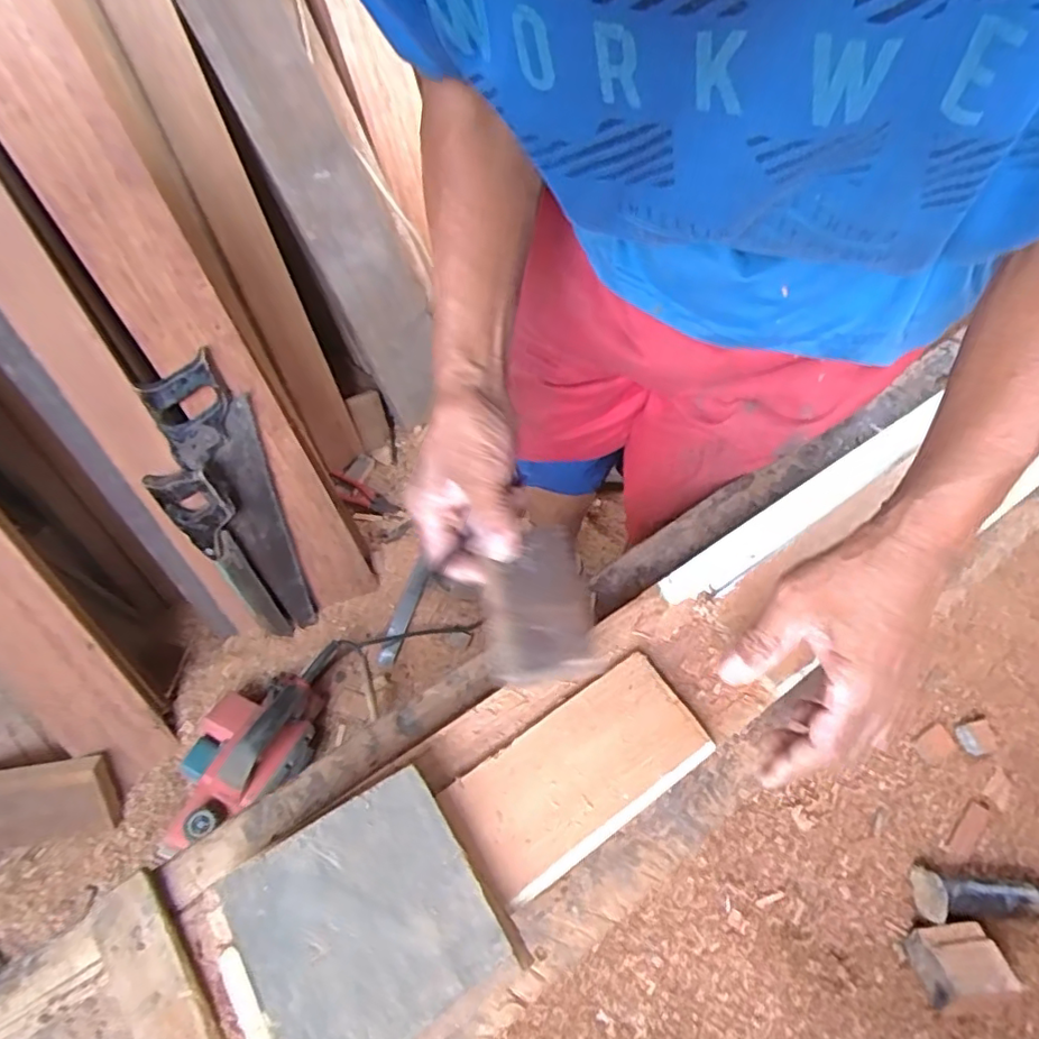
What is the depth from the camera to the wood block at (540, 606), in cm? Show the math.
Edge pixels: (540, 527), (540, 683)
Real size parallel to the image plane ~ 9.5 cm
Size in pixels = 683 - 527 = 156 px
Focal length ~ 640 px
Depth = focal length * real size / size in pixels = 640 * 9.5 / 156 = 39.0 cm
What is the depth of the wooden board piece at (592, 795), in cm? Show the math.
Edge pixels: (471, 858), (685, 704)
Real size parallel to the image plane ~ 15.4 cm
Size in pixels = sqrt((685 - 471)**2 + (858 - 704)**2) = 264 px
Depth = focal length * real size / size in pixels = 640 * 15.4 / 264 = 37.3 cm
